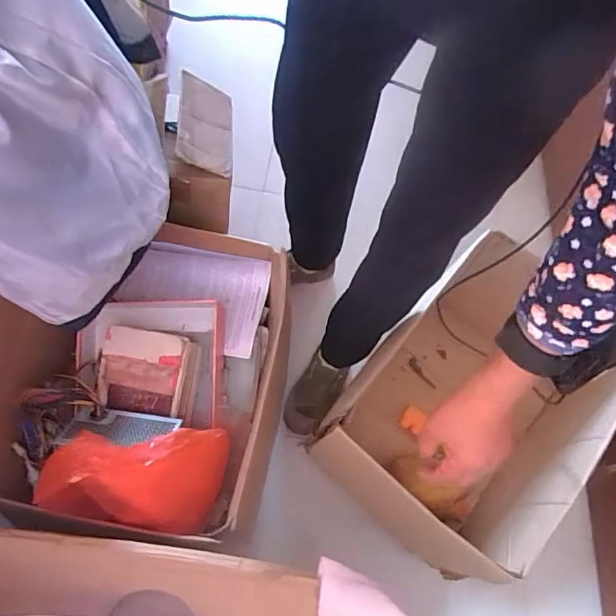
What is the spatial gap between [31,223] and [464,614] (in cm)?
92.1

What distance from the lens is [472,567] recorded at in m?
0.720

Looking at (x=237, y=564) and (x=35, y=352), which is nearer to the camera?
(x=237, y=564)

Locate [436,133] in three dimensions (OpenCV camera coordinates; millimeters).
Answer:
(146, -201, 609)

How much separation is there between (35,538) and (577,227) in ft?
1.852

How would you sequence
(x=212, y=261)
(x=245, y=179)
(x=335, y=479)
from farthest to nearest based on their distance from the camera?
(x=245, y=179) > (x=212, y=261) > (x=335, y=479)

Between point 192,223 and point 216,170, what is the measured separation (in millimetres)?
102

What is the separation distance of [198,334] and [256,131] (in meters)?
0.690

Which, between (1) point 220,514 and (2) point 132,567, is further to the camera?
(1) point 220,514

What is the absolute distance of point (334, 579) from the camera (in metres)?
0.486

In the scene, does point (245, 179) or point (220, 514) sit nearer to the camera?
point (220, 514)

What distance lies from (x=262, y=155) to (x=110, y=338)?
2.436 feet

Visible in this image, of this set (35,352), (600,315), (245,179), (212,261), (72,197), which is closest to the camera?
(600,315)

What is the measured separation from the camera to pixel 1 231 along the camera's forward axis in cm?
44.0

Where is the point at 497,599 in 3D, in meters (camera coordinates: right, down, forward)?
(0.337, 0.531, 0.868)

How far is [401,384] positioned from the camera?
42.03 inches

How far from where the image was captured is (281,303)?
78.8cm

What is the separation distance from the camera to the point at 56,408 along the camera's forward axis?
0.716 metres

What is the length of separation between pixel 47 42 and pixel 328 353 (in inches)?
26.61

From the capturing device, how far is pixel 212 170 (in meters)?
0.850

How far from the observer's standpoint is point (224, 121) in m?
0.927

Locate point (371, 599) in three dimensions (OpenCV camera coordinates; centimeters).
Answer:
(6.2, 29.9, 47.8)

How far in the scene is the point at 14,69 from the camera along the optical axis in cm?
41.1
